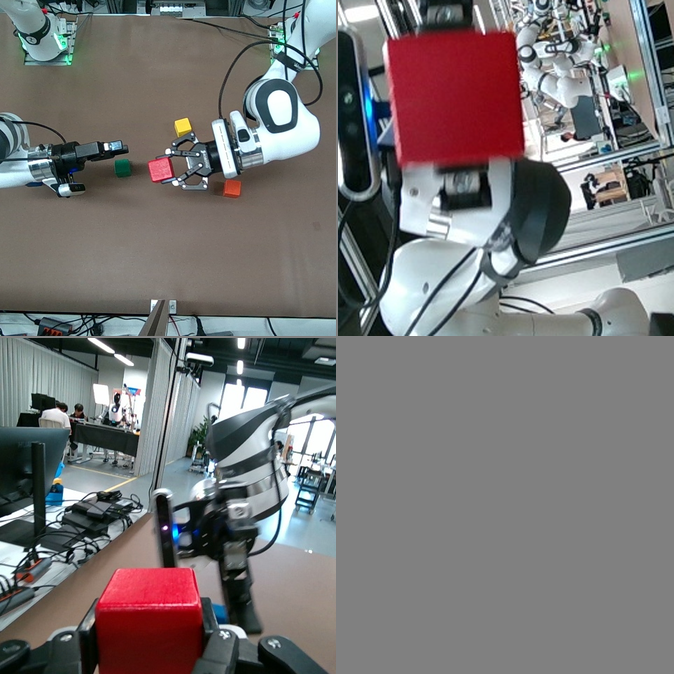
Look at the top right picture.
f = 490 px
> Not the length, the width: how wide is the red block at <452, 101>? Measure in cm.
5.3 centimetres
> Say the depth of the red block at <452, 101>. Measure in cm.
20.5 centimetres
